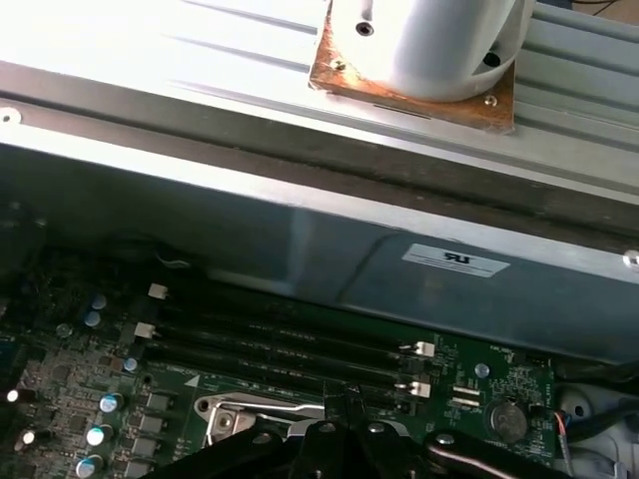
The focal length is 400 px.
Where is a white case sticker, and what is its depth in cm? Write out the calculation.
Pixel: (457, 261)
Edges: (408, 251), (499, 271)
Span in the image = sqrt((499 - 408)**2 + (271 - 251)**2) = 93 px
Physical span ~ 3.0 cm
Distance from the camera = focal length * physical span / span in the image = 400 * 3.0 / 93 = 12.9 cm
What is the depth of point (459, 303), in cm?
17.2
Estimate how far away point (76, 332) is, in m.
0.208
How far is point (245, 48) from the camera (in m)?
0.307
